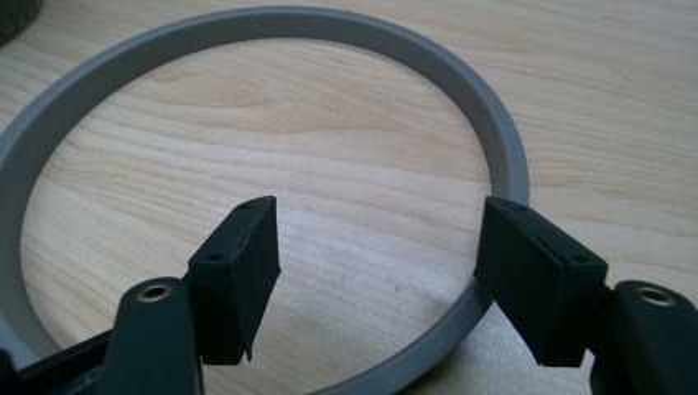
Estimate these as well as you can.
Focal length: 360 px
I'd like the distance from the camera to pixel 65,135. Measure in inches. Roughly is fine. approx. 6 in
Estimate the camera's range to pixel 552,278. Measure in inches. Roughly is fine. approx. 3 in
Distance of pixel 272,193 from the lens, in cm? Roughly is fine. approx. 14 cm
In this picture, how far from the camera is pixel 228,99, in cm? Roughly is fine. approx. 18 cm
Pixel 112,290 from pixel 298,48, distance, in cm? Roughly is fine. approx. 16 cm
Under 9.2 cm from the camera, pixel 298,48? no
